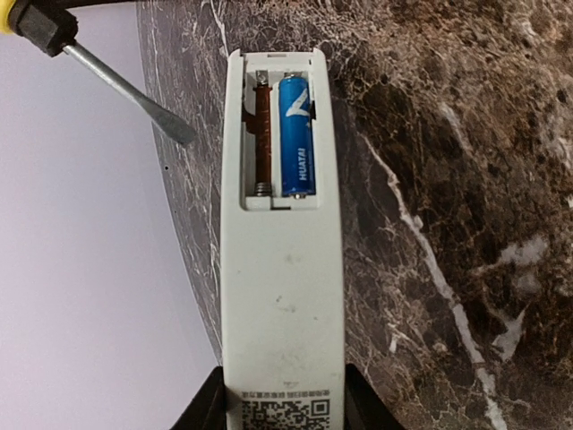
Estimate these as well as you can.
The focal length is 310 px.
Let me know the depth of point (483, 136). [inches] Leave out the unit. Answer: 2.8
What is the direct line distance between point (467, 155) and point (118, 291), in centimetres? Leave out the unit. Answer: 55.0
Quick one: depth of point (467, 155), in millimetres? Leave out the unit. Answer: 76
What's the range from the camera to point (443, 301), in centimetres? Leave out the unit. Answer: 9.4
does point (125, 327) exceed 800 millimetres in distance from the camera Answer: no
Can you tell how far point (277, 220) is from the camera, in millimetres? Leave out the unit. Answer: 87
